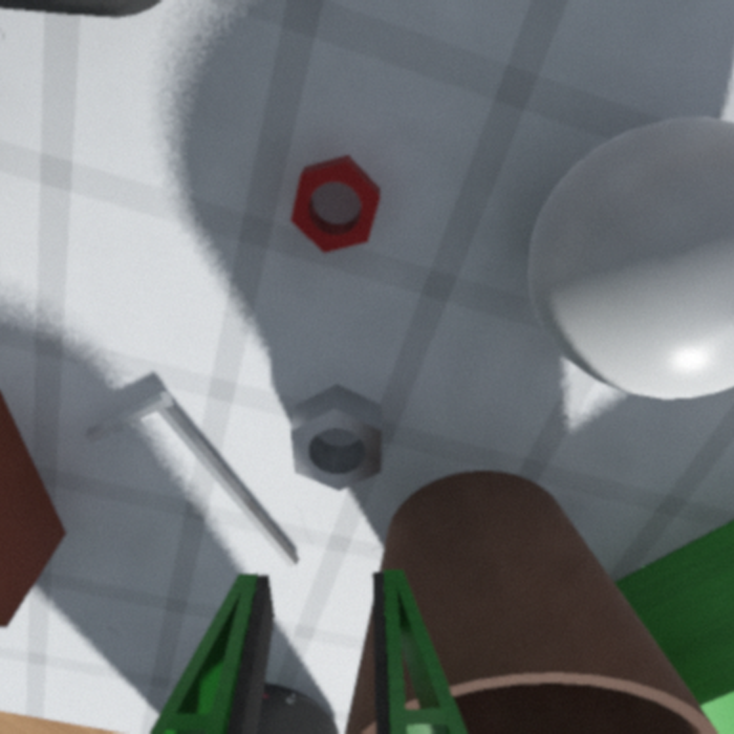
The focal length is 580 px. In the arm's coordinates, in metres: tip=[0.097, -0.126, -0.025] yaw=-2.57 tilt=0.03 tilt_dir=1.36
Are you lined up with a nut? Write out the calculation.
Nut: pixel (337, 457)
Going straight down, the gripper lands at: (338, 425)
Offset right in the picture ≈ -0.002 m
Offset up in the picture ≈ -0.018 m
Picture right, in the arm's axes = (cos(yaw), sin(yaw)) = (cos(-2.57), sin(-2.57)) = (-0.841, -0.541)
Picture up, in the arm's axes = (-sin(yaw), cos(yaw)) = (0.541, -0.841)
Move = offset right · picture right + offset up · picture up = -0.002 · (-0.841, -0.541) + (-0.018) · (0.541, -0.841) = (-0.008, 0.016) m
Target = tip + move = (0.097, -0.126) + (-0.008, 0.016) = (0.089, -0.110) m
Distance to move = √((-0.008)² + 0.016²) = 0.018 m
Lined up (within 0.02 m)? 0.018 < 0.02, so yes
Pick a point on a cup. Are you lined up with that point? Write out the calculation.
Cup: pixel (522, 618)
Going straight down, the gripper lands at: (338, 425)
Offset right in the picture ≈ 0.041 m
Offset up in the picture ≈ -0.017 m
Picture right, in the arm's axes = (cos(yaw), sin(yaw)) = (cos(-2.57), sin(-2.57)) = (-0.841, -0.541)
Picture up, in the arm's axes = (-sin(yaw), cos(yaw)) = (0.541, -0.841)
Move = offset right · picture right + offset up · picture up = 0.041 · (-0.841, -0.541) + (-0.017) · (0.541, -0.841) = (-0.044, -0.008) m
Target = tip + move = (0.097, -0.126) + (-0.044, -0.008) = (0.053, -0.134) m
Distance to move = √((-0.044)² + (-0.008)²) = 0.045 m
Lined up (within 0.02 m)? 0.045 ≥ 0.02, so no
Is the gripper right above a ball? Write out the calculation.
Ball: pixel (683, 257)
Going straight down, the gripper lands at: (338, 425)
Offset right in the picture ≈ 0.062 m
Offset up in the picture ≈ 0.061 m
Picture right, in the arm's axes = (cos(yaw), sin(yaw)) = (cos(-2.57), sin(-2.57)) = (-0.841, -0.541)
Picture up, in the arm's axes = (-sin(yaw), cos(yaw)) = (0.541, -0.841)
Move = offset right · picture right + offset up · picture up = 0.062 · (-0.841, -0.541) + 0.061 · (0.541, -0.841) = (-0.019, -0.085) m
Target = tip + move = (0.097, -0.126) + (-0.019, -0.085) = (0.078, -0.211) m
Distance to move = √((-0.019)² + (-0.085)²) = 0.087 m
Lined up (within 0.02 m)? 0.087 ≥ 0.02, so no
